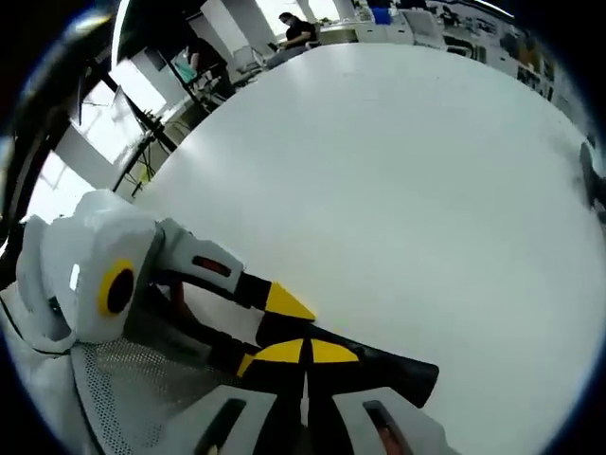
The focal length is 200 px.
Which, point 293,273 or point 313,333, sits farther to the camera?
point 293,273

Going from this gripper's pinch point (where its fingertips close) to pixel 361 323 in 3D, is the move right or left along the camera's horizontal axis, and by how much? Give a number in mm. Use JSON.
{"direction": "right", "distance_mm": 35}

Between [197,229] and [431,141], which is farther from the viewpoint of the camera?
[197,229]

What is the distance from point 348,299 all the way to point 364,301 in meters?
0.013

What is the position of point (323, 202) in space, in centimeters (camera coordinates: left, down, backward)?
(-2.0, -4.4, -21.0)

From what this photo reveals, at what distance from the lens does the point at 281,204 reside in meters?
0.230

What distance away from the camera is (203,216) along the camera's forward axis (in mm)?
279

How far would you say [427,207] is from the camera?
167mm

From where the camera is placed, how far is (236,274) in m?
0.135

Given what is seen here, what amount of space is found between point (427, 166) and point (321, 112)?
0.210 meters

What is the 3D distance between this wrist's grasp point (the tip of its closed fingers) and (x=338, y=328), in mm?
33

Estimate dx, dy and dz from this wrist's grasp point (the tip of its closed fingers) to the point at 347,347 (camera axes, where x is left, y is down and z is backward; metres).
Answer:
(-0.021, 0.022, -0.005)

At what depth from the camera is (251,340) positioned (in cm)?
17.2

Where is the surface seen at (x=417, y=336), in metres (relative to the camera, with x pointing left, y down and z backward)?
(-0.088, 0.074, -0.127)

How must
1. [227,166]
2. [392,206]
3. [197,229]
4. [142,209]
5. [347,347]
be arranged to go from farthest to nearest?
1. [142,209]
2. [227,166]
3. [197,229]
4. [392,206]
5. [347,347]

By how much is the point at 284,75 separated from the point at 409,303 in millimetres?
718

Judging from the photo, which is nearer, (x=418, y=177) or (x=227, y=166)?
(x=418, y=177)

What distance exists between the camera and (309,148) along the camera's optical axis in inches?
10.16

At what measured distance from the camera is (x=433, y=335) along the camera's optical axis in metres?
0.122

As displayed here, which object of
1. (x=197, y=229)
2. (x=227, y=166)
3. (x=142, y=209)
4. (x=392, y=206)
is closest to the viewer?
(x=392, y=206)

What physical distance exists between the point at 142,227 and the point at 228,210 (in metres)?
0.180

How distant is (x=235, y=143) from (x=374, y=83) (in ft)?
1.034

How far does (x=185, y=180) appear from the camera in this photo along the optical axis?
14.43 inches

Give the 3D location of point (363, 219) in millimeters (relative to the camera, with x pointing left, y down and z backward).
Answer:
(-56, -23, -186)

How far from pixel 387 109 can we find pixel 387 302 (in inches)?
11.31

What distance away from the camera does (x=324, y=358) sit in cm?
8.1

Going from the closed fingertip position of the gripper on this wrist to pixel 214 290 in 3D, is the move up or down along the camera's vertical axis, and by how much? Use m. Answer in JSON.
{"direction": "up", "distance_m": 0.021}
